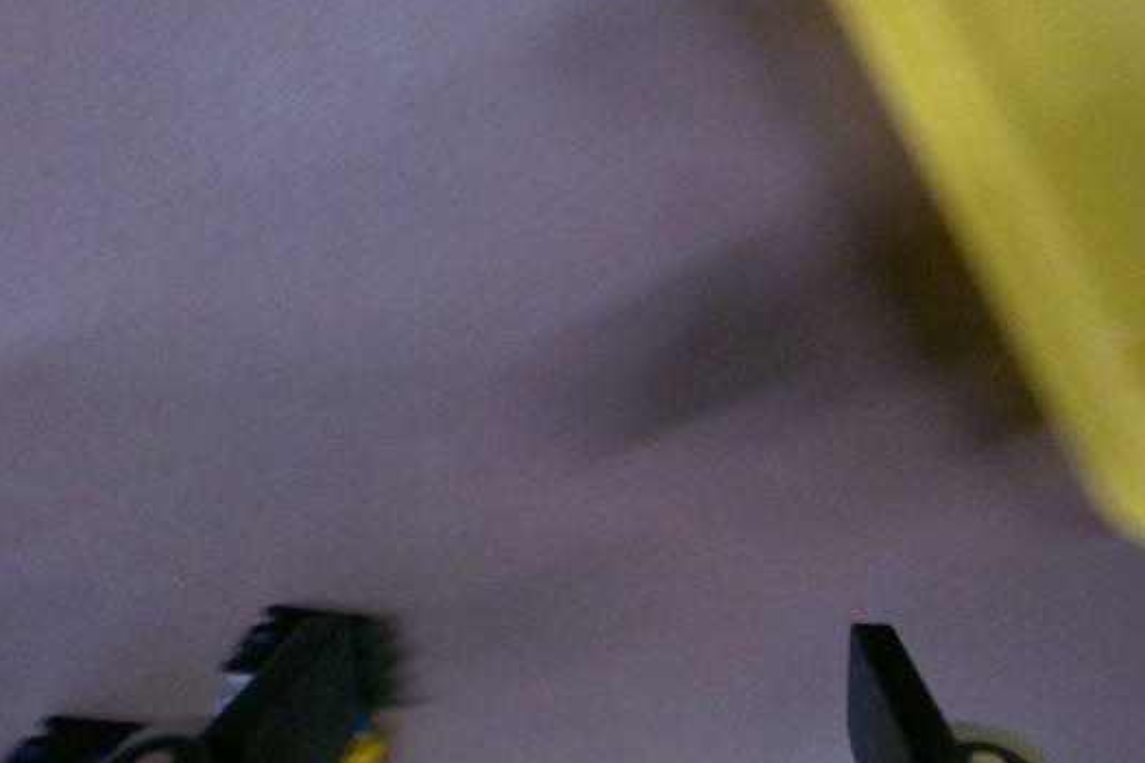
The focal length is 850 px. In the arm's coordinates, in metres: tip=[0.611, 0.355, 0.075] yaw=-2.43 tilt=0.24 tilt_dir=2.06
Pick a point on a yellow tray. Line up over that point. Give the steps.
Yellow tray: at (1098, 3)
Spot straight below the gripper: (637, 451)
Error right in the picture ≈ 0.106 m
Error up in the picture ≈ 0.116 m
Picture right, in the arm's axes = (cos(yaw), sin(yaw)) = (cos(-2.43), sin(-2.43)) = (-0.757, -0.653)
Picture up, in the arm's axes = (-sin(yaw), cos(yaw)) = (0.653, -0.757)
Move = error right · picture right + error up · picture up = 0.106 · (-0.757, -0.653) + 0.116 · (0.653, -0.757) = (-0.004, -0.157) m
Target = tip + move = (0.611, 0.355) + (-0.004, -0.157) = (0.607, 0.198) m
Length of the move = √((-0.004)² + (-0.157)²) = 0.157 m
Already lined up (within 0.02 m)? 0.157 ≥ 0.02, so no
